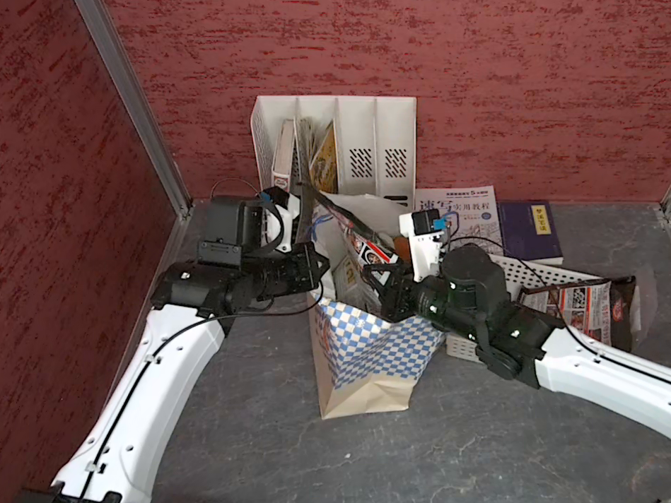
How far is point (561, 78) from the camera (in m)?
1.01
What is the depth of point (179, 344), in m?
0.48
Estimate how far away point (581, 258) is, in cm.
113.3
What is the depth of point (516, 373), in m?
0.58
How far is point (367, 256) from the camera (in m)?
0.74
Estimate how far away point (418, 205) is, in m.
1.22
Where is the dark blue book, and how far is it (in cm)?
(528, 229), 120.6 cm
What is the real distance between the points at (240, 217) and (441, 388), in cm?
53.2
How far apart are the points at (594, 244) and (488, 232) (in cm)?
24.5
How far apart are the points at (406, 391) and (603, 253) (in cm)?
56.9
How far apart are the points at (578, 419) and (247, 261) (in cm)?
64.0
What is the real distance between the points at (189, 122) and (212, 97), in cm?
9.5
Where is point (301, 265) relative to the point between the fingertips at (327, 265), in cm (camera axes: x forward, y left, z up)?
-10.5, 1.8, 0.3
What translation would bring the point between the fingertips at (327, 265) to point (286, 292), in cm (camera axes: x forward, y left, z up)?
-9.5, 4.0, -3.3
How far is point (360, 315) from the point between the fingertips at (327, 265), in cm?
11.3
